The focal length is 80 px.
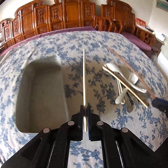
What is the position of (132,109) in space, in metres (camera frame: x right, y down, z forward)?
(0.137, 0.070, 0.185)

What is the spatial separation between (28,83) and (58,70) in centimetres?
10.9

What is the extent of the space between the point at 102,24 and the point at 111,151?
1059 mm

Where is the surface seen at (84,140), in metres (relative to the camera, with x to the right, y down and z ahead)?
(0.001, 0.123, 0.141)

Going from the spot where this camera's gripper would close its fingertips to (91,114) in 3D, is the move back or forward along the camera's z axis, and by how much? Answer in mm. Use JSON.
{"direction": "back", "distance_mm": 37}

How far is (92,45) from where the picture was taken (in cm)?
38.0

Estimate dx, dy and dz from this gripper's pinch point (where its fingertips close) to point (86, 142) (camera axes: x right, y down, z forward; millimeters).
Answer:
(4, 85, 10)

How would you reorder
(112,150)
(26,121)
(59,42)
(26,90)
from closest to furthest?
(112,150), (26,121), (26,90), (59,42)

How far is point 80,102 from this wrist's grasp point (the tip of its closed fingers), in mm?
69

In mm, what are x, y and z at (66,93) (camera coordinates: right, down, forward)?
(-47, 25, 210)

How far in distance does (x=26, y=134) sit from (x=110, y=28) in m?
0.925

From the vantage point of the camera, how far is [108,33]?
535 millimetres

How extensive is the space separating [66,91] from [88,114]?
133 millimetres

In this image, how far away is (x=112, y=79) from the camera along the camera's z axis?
245mm

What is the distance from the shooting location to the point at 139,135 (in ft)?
0.450

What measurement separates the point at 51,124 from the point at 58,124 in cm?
1.7

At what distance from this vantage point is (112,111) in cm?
18.3

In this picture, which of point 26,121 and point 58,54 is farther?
point 58,54

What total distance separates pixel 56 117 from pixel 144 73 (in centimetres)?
37.4

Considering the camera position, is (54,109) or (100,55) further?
(100,55)

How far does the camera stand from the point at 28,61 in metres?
0.299

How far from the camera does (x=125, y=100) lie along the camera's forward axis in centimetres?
19.6

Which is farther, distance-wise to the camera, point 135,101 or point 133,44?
point 133,44

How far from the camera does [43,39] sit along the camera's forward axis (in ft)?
1.503

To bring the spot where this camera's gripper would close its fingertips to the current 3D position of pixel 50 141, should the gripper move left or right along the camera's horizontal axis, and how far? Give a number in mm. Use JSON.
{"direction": "left", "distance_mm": 35}

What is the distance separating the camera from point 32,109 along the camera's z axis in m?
0.176

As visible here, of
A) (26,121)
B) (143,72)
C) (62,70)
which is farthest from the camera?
(143,72)
